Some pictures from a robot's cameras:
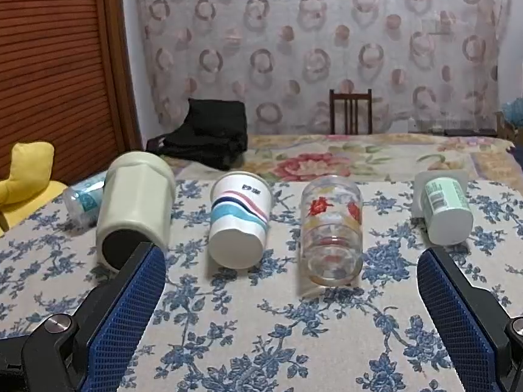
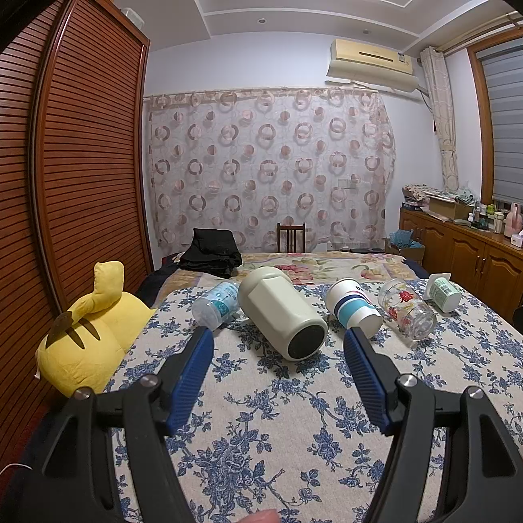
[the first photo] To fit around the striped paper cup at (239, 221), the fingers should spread 0.055 meters.
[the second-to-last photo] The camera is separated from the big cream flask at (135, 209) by 0.323 meters.
